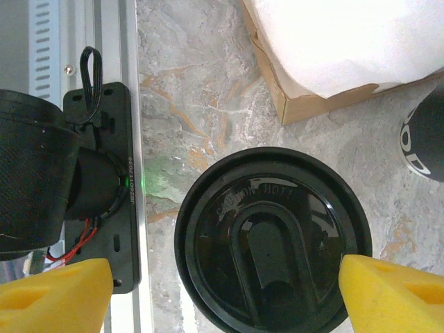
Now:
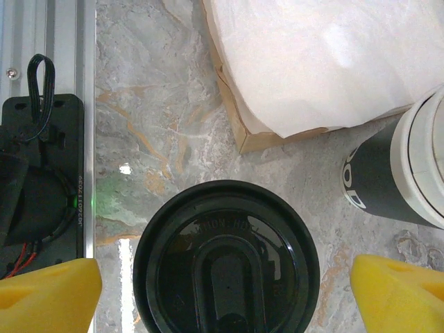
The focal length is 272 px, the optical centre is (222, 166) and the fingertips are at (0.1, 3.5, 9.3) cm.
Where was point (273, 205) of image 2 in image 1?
[312, 169]
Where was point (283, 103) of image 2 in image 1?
[325, 63]
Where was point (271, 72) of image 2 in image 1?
[310, 33]
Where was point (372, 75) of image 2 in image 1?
[434, 20]
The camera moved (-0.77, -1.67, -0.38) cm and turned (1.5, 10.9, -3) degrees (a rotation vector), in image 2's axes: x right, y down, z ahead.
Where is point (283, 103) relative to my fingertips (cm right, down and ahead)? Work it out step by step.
In image 1: (325, 63)
Lens distortion: small
With the camera's turn undone = (325, 63) rotated by (-1.5, -10.9, 3) degrees = (273, 80)
Parallax in y = 80 - 103 = -23 px
Pixels from centre = 80 - 166 = -86 px
Depth = (focal length · move down - pixels from centre · move ahead) / parallax = (272 · (-1.67) - (-86) · (-0.38)) / (-23) = (-454.24 - 32.68) / (-23) = -486.92 / (-23) = 21.2 cm
Right of the camera = (x - centre x) · depth / focal length = (283 - 222) · 21.2 / 272 = 4.8 cm
Down from the camera = (y - centre y) · depth / focal length = (103 - 166) · 21.2 / 272 = -4.9 cm
Offset = (right, down, depth) - fingertips = (4.8, -4.9, 21.2) - (0.1, 3.5, 9.3) = (4.7, -8.4, 11.9) cm
Between the fingers? no
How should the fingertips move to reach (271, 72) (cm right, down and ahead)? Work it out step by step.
In image 1: (310, 33)
Lens distortion: small
With the camera's turn undone = (310, 33) rotated by (-1.5, -10.9, 3) degrees = (261, 50)
Parallax in y = 50 - 72 = -22 px
Pixels from centre = 50 - 166 = -116 px
Depth = (focal length · move down - pixels from centre · move ahead) / parallax = (272 · (-1.67) - (-116) · (-0.38)) / (-22) = (-454.24 - 44.08) / (-22) = -498.32 / (-22) = 22.7 cm
Right of the camera = (x - centre x) · depth / focal length = (271 - 222) · 22.7 / 272 = 4.1 cm
Down from the camera = (y - centre y) · depth / focal length = (72 - 166) · 22.7 / 272 = -7.8 cm
Offset = (right, down, depth) - fingertips = (4.1, -7.8, 22.7) - (0.1, 3.5, 9.3) = (4.0, -11.3, 13.4) cm
Between the fingers? no
